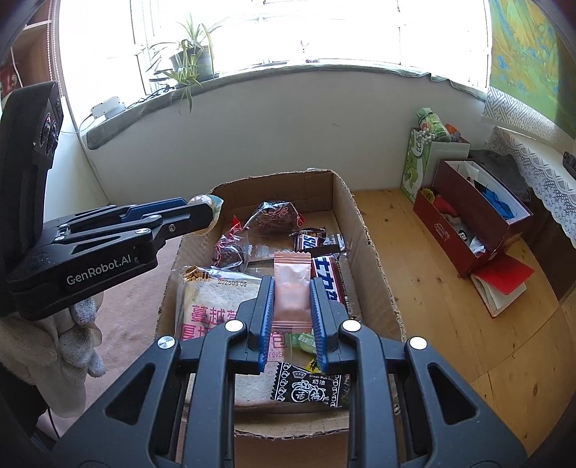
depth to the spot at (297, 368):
5.1 in
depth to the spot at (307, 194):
11.3 in
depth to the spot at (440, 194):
22.7 in
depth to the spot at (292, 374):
4.9 in
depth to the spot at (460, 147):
20.6 in
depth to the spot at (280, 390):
4.6 in
